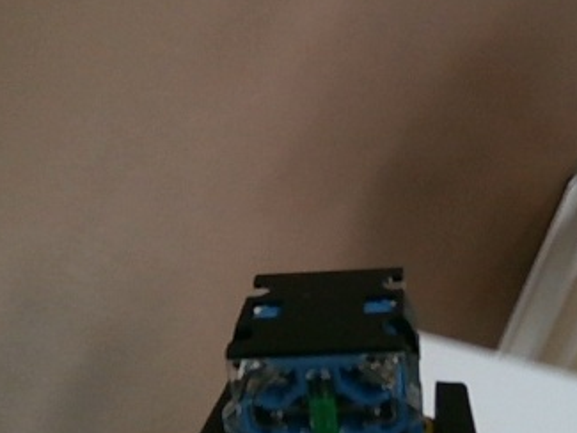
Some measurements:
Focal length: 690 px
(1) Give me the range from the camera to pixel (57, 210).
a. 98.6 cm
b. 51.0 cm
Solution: b
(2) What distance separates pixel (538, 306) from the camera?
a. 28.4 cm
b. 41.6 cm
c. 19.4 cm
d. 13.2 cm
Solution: b
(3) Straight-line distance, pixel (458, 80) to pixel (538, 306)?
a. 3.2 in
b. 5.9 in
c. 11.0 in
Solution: b
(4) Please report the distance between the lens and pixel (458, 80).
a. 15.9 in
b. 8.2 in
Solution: a
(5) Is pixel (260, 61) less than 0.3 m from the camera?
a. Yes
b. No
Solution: b
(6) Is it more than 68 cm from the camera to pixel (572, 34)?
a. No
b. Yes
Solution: a
